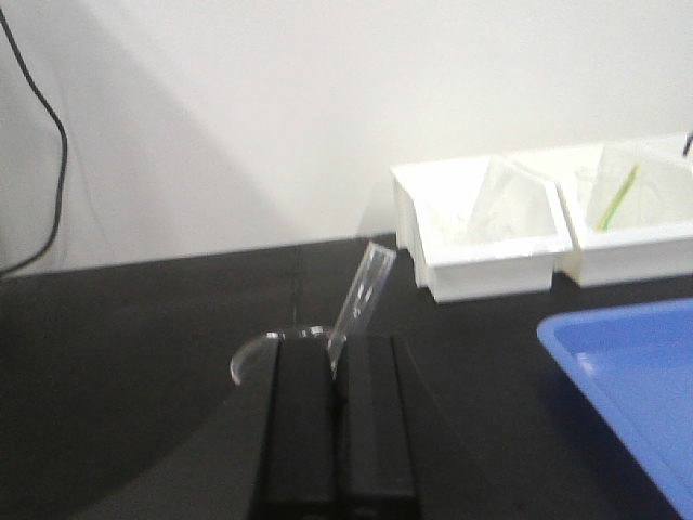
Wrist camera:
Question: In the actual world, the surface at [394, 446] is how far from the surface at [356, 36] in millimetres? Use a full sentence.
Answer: The real-world distance between the surface at [394, 446] and the surface at [356, 36] is approximately 750 mm.

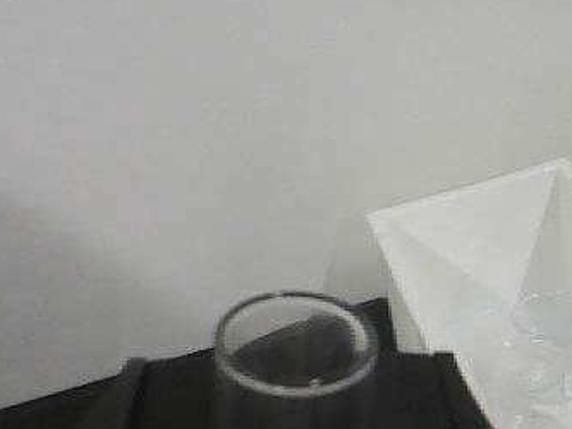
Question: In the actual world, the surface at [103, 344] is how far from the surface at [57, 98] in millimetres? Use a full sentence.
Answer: The real-world distance between the surface at [103, 344] and the surface at [57, 98] is approximately 216 mm.

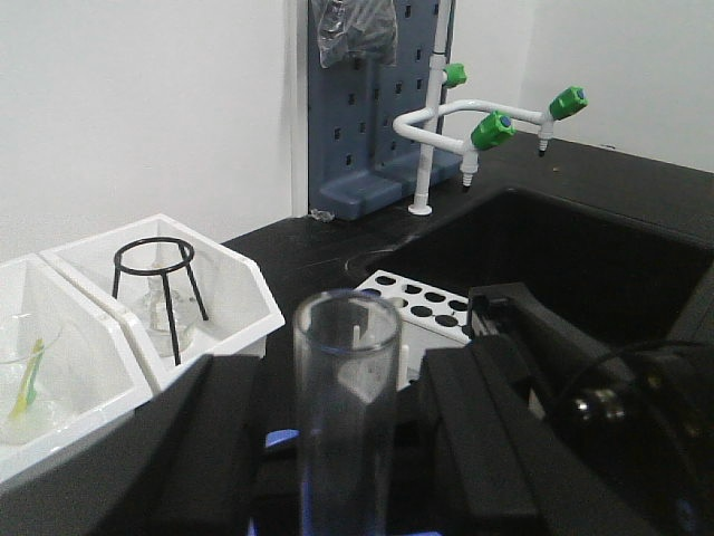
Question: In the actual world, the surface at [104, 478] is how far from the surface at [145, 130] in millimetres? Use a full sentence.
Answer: The real-world distance between the surface at [104, 478] and the surface at [145, 130] is approximately 725 mm.

